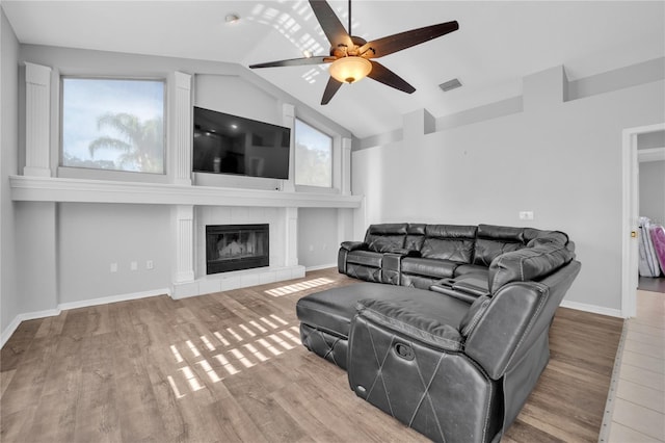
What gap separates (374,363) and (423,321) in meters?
0.39

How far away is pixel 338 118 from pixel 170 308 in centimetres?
451

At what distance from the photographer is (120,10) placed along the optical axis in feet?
9.58

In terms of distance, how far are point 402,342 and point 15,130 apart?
4.20 m

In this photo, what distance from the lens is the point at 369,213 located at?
610cm

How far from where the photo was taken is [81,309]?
3.35 metres

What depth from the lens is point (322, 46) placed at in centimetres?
399

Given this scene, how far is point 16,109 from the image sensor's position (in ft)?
9.66

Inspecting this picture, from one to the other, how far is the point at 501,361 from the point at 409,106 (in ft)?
15.5

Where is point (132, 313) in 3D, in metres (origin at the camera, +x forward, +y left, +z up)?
(3.21, 2.26, -1.04)

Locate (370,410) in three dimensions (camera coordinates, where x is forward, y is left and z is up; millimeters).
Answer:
(1624, -216, -1076)

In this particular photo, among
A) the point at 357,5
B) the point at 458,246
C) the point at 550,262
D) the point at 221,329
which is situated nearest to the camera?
the point at 550,262

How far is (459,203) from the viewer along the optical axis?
4582mm

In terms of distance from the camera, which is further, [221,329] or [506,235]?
[506,235]

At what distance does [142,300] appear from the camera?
3.72 meters

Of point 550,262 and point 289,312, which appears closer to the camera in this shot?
point 550,262

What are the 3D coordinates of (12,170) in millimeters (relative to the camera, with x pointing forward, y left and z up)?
(2848, 3197, 515)

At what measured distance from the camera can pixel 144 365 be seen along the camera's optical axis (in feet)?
6.91

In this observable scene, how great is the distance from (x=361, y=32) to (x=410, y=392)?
13.3ft

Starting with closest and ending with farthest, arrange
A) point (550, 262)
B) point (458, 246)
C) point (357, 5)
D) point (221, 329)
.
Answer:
1. point (550, 262)
2. point (221, 329)
3. point (357, 5)
4. point (458, 246)

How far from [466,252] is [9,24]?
575 cm

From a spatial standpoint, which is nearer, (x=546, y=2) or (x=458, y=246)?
(x=546, y=2)

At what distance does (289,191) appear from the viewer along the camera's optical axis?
495 cm
